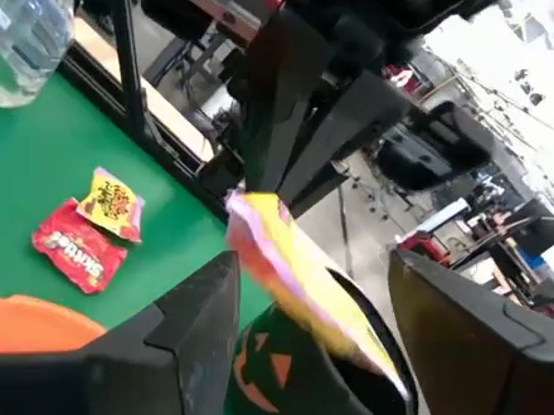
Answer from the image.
[request] Is the camera closer to the point at column 91, row 216 than to the point at column 179, row 34?
a: Yes b: No
[reply] b
[request] Compute the depth of the point at column 282, row 122 in camera coordinates.
a: 11.0 inches b: 3.7 inches c: 6.4 inches d: 19.0 inches
[reply] c
[request] What is the depth value of the point at column 374, row 4?
a: 3.4 inches b: 7.2 inches c: 14.9 inches
[reply] b
[request] whether the point at column 553, row 235 is farther from the viewer than the point at column 348, row 99
a: No b: Yes
[reply] b
[request] I need to know: is the point at column 304, row 413 over 30 inches from the camera?
a: Yes b: No
[reply] b
